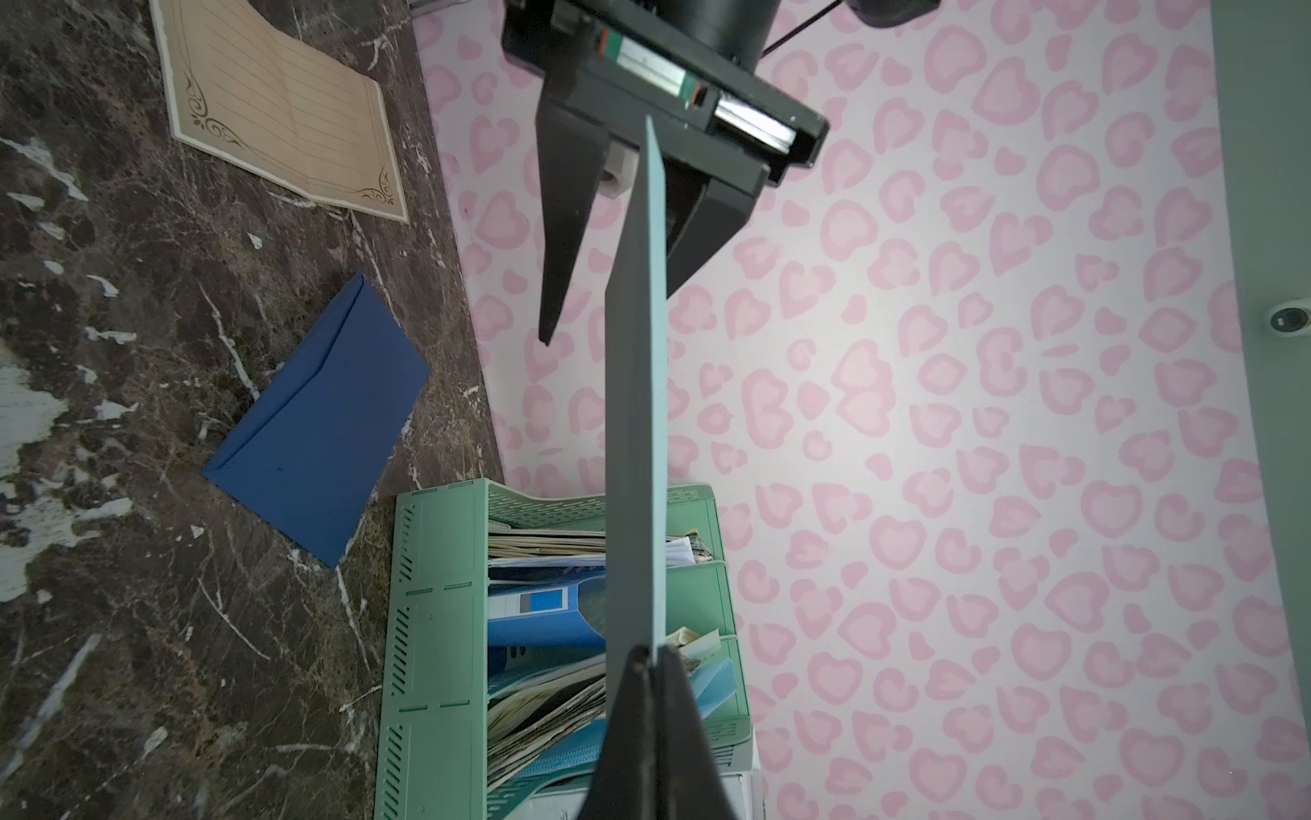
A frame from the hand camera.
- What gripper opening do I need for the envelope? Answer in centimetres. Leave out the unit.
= 10.7
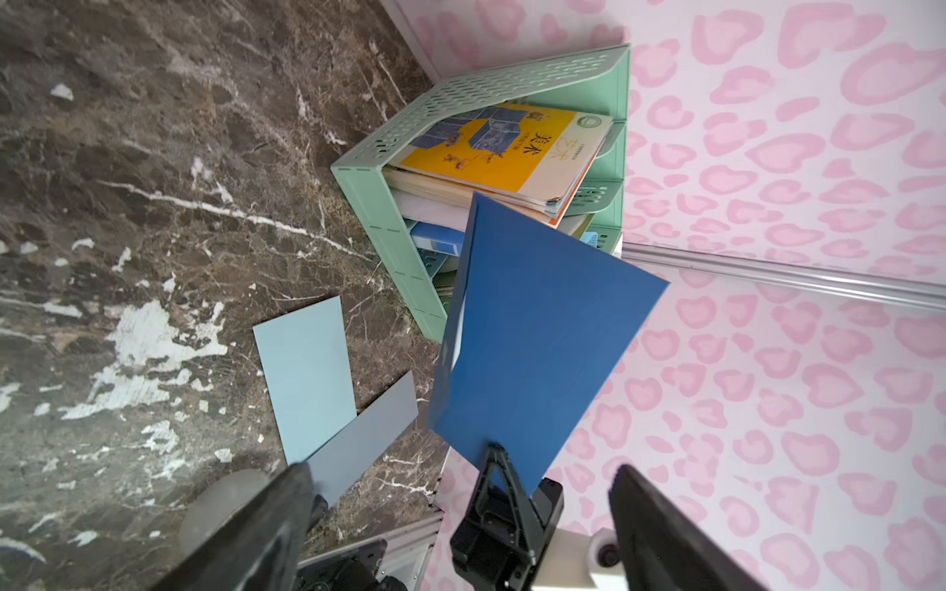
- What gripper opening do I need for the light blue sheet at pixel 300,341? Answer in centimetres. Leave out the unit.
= 10.7
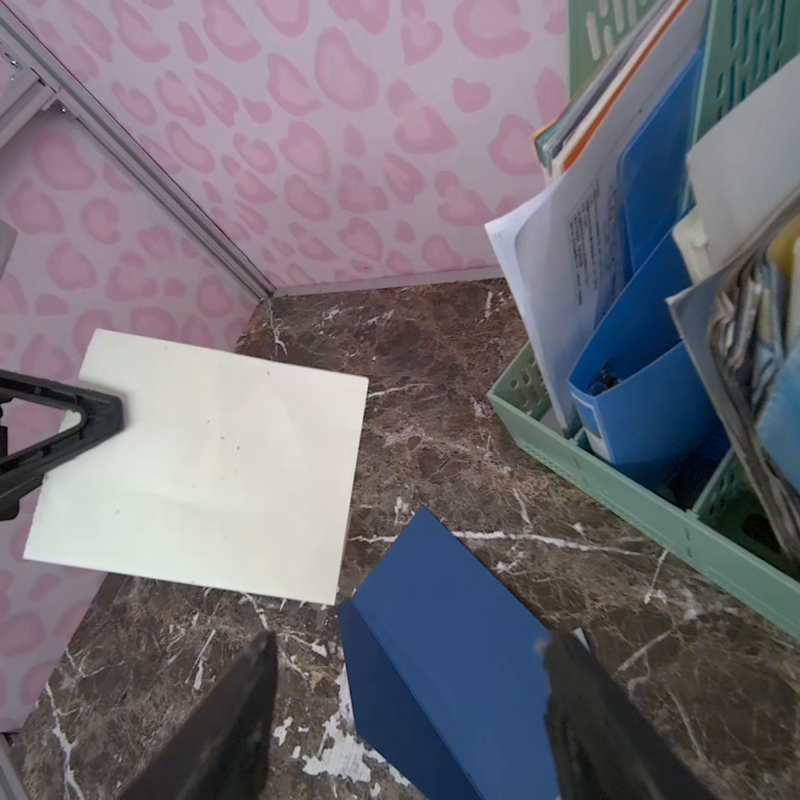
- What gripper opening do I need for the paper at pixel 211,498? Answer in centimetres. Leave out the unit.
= 11.2
